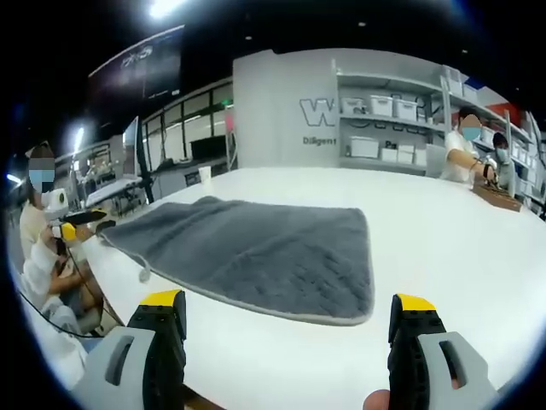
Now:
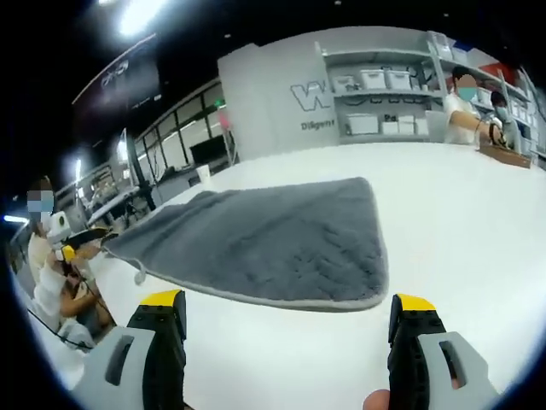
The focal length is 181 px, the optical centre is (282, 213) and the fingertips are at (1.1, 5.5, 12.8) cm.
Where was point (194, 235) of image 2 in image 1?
[199, 241]
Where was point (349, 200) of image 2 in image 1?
[347, 230]
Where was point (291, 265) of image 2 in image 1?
[296, 284]
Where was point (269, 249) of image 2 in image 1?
[275, 268]
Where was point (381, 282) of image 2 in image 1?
[368, 306]
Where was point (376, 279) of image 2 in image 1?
[364, 304]
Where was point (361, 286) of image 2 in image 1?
[352, 308]
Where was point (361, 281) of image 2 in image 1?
[353, 304]
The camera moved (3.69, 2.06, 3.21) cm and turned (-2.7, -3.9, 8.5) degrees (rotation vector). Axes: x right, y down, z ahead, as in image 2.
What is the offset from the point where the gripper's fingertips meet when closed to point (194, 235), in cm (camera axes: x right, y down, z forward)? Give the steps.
Same point in image 1: (199, 241)
Lens distortion: too large to triangulate
Estimated depth ≈ 32.2 cm
Right of the camera ≈ -17.4 cm
Down from the camera ≈ 4.3 cm
Offset = (right, down, depth) − fingertips = (-17.4, 4.3, 32.2) − (1.1, 5.5, 12.8) = (-18.5, -1.2, 19.4) cm
Between the fingers? no
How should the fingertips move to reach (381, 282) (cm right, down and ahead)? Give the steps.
Same point in image 1: (368, 306)
Lens distortion: too large to triangulate
Estimated depth ≈ 13.9 cm
Right of the camera ≈ 9.1 cm
Down from the camera ≈ 6.3 cm
Offset = (right, down, depth) − fingertips = (9.1, 6.3, 13.9) − (1.1, 5.5, 12.8) = (8.0, 0.8, 1.1) cm
Between the fingers? no
